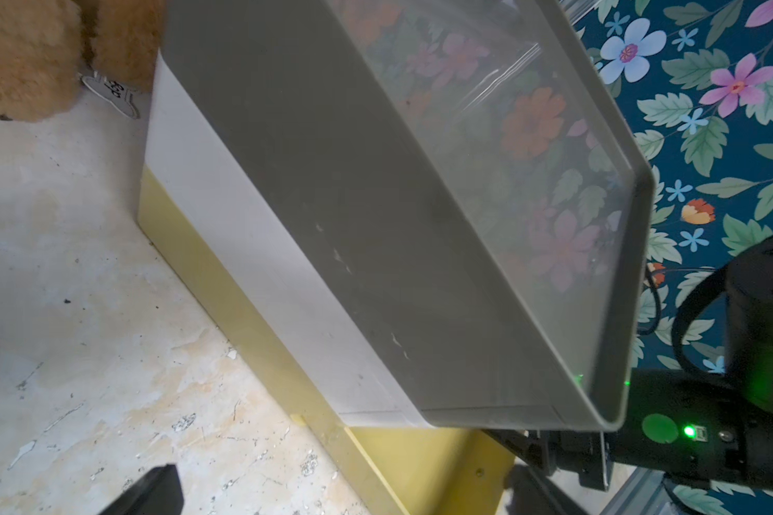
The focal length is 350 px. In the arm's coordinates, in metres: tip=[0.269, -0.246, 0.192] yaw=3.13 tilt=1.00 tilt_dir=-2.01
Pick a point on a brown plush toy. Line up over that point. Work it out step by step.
Brown plush toy: pixel (6, 33)
Going straight down, the gripper lands at: (203, 461)
Offset right in the picture ≈ -0.140 m
Offset up in the picture ≈ 0.186 m
Picture right, in the arm's axes = (cos(yaw), sin(yaw)) = (cos(3.13), sin(3.13)) = (-1.000, 0.012)
Picture up, in the arm's axes = (-sin(yaw), cos(yaw)) = (-0.012, -1.000)
Move = offset right * picture right + offset up * picture up = -0.140 * (-1.000, 0.012) + 0.186 * (-0.012, -1.000) = (0.138, -0.188) m
Target = tip + move = (0.269, -0.246) + (0.138, -0.188) = (0.407, -0.434) m
Length of the move = sqrt(0.138^2 + (-0.188)^2) = 0.233 m
Lined up before moving (within 0.02 m)? 0.233 >= 0.02, so no
